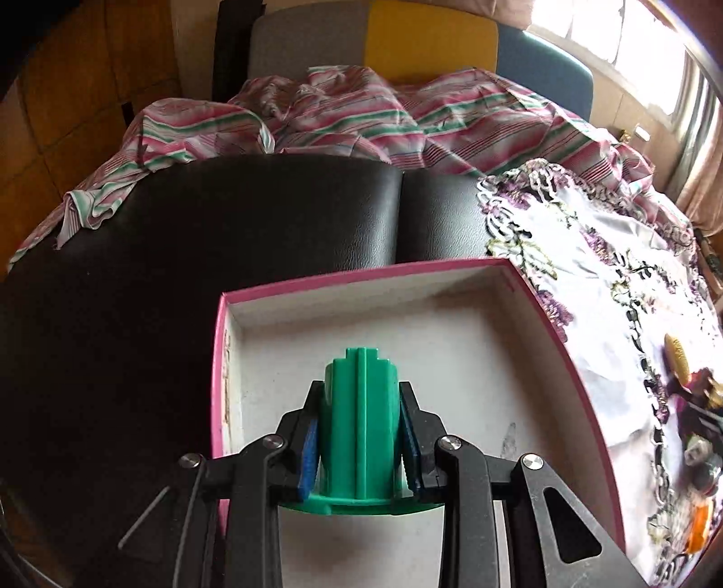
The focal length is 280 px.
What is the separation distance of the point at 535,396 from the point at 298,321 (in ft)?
0.503

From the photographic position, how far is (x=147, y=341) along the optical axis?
161mm

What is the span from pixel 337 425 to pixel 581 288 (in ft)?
0.852

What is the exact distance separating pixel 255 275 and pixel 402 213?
149 mm

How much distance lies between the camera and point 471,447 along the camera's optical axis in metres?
0.072

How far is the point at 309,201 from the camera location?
25.4 cm

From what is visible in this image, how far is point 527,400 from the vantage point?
140 mm

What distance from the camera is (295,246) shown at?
21.7 centimetres

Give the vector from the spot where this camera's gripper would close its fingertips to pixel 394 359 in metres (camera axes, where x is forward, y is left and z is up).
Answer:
(0.024, -0.020, 0.010)

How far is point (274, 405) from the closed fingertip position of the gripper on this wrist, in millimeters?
47

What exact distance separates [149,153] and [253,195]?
279 millimetres

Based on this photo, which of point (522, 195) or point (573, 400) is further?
point (522, 195)

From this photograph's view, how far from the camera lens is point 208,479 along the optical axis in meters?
0.060

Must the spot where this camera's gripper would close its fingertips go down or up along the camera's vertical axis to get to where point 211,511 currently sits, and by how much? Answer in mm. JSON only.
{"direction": "down", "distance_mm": 18}

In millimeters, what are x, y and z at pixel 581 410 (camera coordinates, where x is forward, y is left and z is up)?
(112, -125, -53)

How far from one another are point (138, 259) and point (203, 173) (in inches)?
6.59

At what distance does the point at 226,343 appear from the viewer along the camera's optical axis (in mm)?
135

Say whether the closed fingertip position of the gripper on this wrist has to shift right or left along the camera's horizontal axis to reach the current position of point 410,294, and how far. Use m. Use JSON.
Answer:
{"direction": "right", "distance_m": 0.032}

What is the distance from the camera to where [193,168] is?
31.4cm

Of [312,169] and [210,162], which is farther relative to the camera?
[210,162]

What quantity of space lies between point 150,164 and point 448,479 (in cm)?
53.1

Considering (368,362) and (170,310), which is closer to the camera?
(368,362)

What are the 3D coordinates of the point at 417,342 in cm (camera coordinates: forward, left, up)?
(16.1, -3.4, -1.5)

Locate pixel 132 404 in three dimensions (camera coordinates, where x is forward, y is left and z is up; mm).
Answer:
(134, 153, -59)

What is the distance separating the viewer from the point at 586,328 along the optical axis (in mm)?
180

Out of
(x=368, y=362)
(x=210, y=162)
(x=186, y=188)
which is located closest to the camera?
(x=368, y=362)

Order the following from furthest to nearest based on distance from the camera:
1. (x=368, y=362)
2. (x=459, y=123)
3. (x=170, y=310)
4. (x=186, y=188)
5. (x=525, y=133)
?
(x=459, y=123)
(x=525, y=133)
(x=186, y=188)
(x=170, y=310)
(x=368, y=362)
